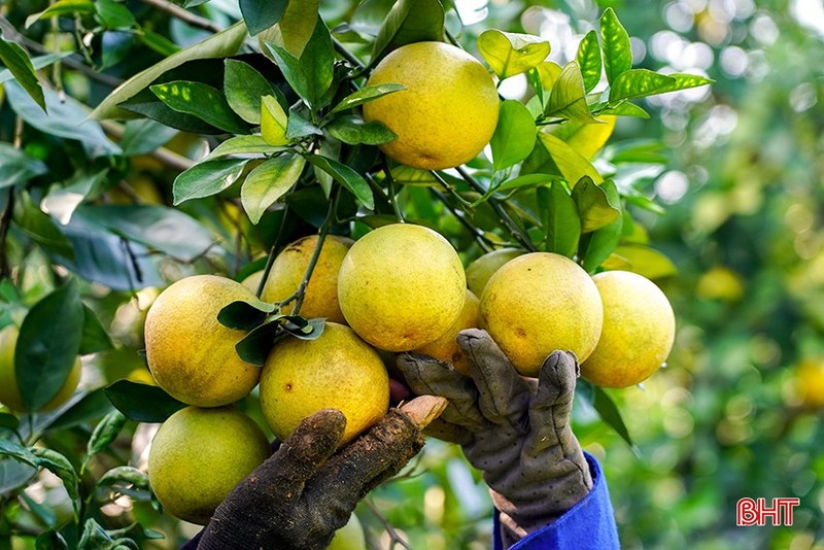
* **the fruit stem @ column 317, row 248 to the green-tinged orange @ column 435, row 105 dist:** 109 millimeters
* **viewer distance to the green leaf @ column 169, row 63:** 842 millimeters
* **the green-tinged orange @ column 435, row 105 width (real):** 78 millimeters
